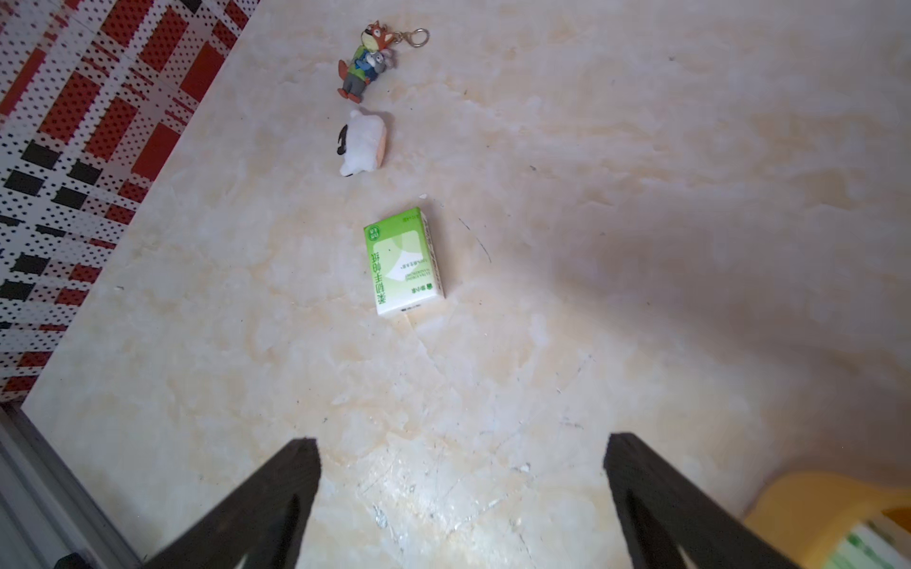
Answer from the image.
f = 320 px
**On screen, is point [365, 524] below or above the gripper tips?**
below

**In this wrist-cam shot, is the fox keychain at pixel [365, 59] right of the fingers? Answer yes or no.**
no

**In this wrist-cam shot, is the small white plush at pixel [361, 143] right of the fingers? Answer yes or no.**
no

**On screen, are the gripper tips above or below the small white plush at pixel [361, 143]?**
below

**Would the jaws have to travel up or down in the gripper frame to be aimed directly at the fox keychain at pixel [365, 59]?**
up

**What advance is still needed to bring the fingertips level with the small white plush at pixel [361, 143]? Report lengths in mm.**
about 251 millimetres

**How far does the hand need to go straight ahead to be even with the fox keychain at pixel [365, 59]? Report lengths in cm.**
about 31.9 centimetres

